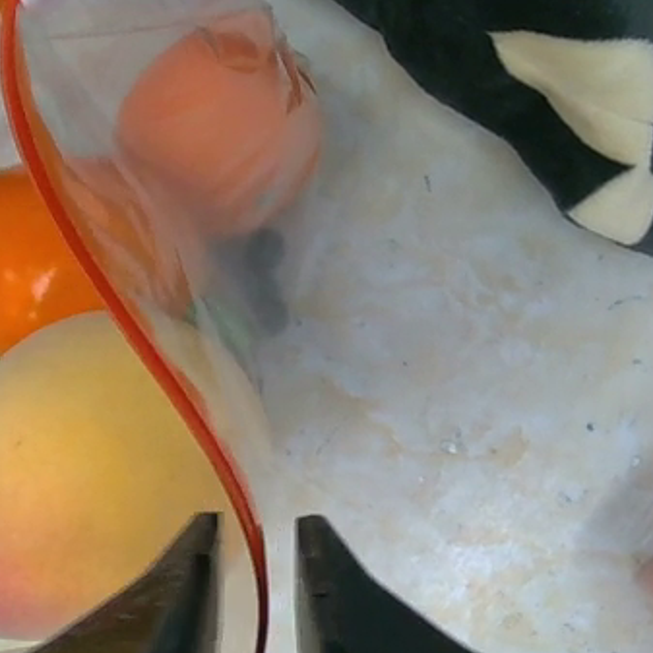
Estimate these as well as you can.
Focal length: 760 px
Q: Should you shift left or right to be lined up with the yellow fruit located at (78,473)?
A: left
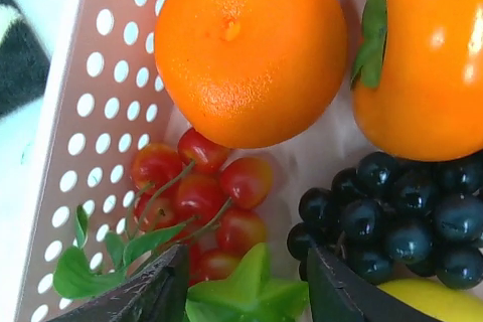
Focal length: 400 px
Q: Should you shift left or right to be lined up with the basket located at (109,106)?
A: left
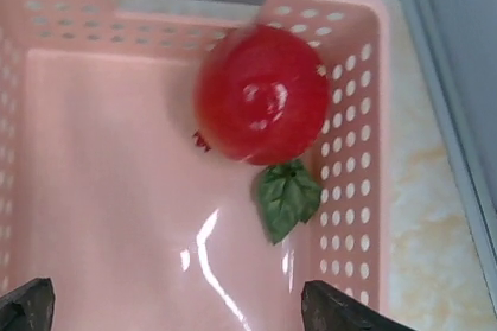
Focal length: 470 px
Q: Should you shift left or right to be lined up with the green leaf?
A: right
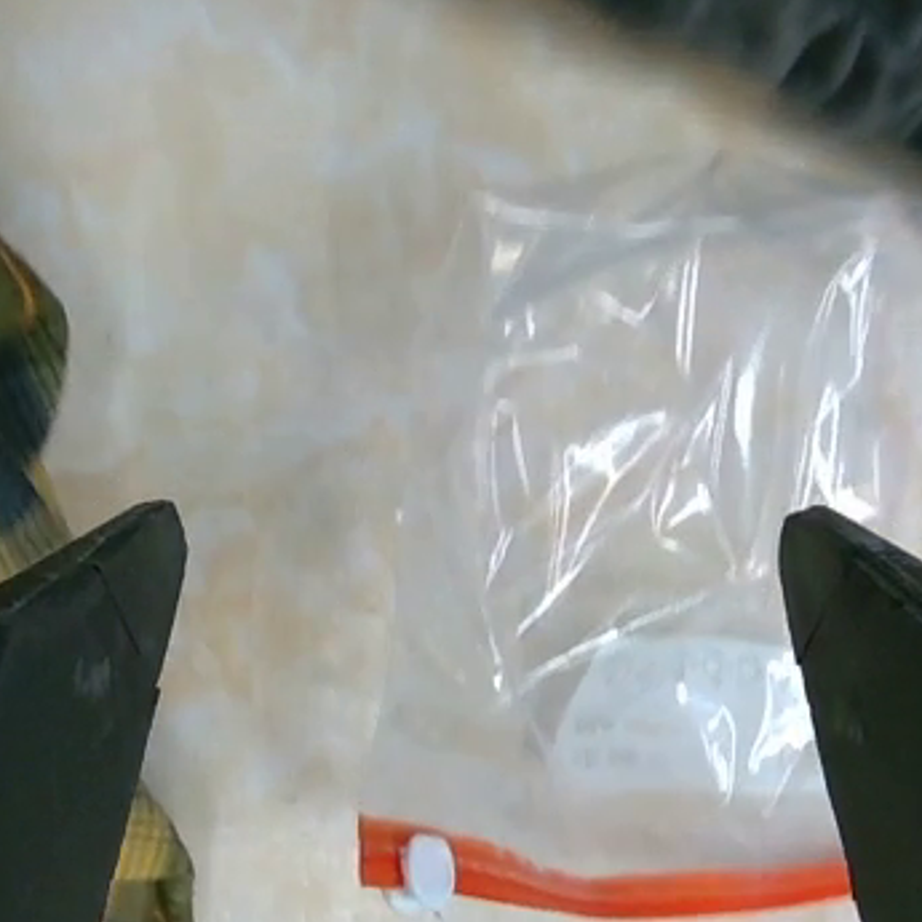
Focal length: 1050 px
Q: Should you shift left or right to be lined up with the bag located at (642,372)?
A: right
